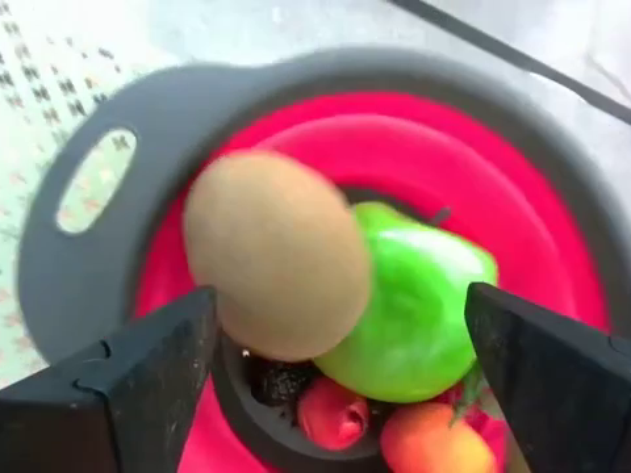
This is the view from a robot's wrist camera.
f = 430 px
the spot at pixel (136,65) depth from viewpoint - 0.21 m
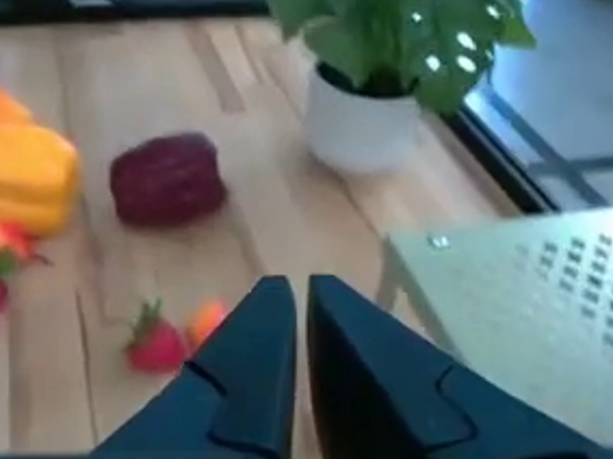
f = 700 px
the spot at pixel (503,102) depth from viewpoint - 2.50 m
